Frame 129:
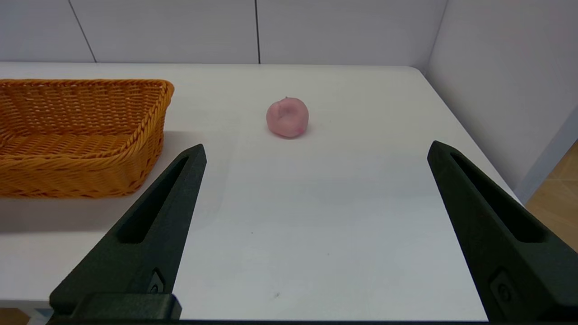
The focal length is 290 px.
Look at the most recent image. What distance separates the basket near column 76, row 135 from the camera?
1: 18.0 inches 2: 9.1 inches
1

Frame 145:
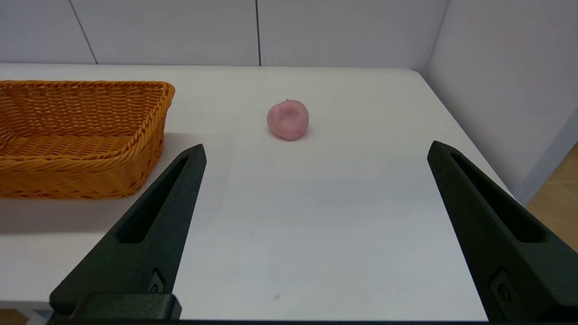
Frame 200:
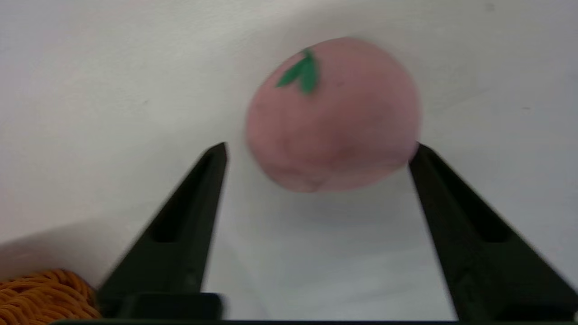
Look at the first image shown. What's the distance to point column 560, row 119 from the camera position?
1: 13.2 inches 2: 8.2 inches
1

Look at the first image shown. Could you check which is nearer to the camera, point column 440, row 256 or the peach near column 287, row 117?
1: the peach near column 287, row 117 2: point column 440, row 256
2

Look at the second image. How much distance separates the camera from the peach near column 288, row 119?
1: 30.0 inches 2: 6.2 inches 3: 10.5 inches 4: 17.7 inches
4

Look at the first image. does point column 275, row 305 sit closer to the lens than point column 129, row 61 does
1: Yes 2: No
1

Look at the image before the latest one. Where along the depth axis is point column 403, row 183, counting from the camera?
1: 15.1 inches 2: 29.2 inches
1

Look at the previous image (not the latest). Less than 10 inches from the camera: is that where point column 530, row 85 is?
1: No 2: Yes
1

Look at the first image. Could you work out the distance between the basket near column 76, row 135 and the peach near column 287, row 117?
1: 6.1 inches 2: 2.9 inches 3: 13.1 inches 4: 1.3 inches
3

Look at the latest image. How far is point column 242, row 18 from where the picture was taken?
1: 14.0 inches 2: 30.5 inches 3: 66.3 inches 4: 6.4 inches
4

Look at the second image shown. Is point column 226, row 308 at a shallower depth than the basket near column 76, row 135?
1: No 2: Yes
2

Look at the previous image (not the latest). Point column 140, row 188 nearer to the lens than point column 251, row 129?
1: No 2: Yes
2

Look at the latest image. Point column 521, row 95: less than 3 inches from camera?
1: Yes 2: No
2

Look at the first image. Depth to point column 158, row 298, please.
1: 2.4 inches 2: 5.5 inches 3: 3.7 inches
1

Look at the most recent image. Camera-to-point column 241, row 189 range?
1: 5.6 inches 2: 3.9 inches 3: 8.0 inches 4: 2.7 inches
3

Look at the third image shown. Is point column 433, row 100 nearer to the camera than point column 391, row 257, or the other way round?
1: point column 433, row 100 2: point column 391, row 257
1

